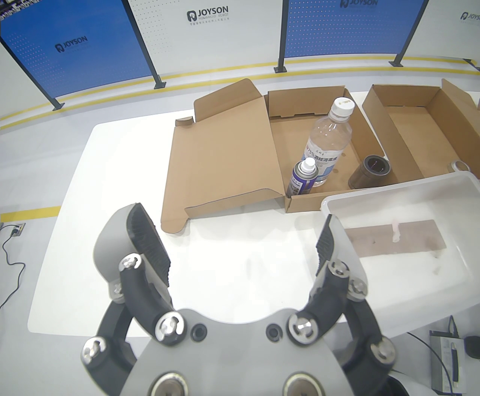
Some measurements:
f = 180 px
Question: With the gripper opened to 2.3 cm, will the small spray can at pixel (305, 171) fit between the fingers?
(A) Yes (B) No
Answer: (B) No

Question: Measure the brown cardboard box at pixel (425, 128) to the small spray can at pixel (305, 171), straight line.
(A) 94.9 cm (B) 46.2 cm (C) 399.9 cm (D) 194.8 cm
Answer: (B) 46.2 cm

